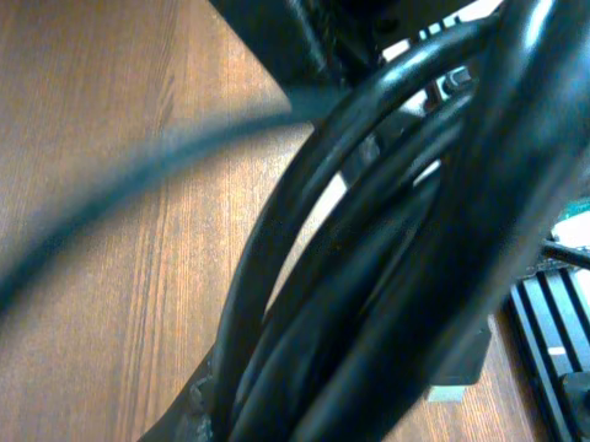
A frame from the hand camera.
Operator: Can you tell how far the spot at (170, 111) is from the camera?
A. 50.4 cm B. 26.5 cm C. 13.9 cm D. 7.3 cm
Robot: A
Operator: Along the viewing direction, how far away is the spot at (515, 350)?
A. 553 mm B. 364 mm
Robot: B
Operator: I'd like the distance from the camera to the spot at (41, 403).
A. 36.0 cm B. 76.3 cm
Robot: A
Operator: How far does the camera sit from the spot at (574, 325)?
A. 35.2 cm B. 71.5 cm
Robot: A
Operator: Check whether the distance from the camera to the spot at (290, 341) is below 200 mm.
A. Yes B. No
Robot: A
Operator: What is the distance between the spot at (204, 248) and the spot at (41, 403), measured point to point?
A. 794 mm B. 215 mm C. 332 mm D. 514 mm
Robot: B
